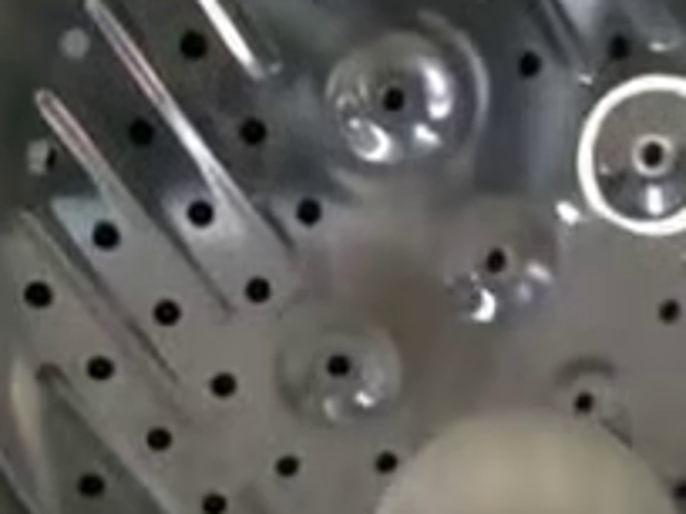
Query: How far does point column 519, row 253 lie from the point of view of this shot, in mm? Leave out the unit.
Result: 299
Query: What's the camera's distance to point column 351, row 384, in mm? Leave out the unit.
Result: 305
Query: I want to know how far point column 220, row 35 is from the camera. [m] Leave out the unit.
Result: 0.275
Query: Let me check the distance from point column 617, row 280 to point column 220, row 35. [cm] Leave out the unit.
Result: 12.5
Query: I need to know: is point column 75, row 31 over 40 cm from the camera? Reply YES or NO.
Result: NO.
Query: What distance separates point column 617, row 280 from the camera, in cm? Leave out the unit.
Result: 30.2
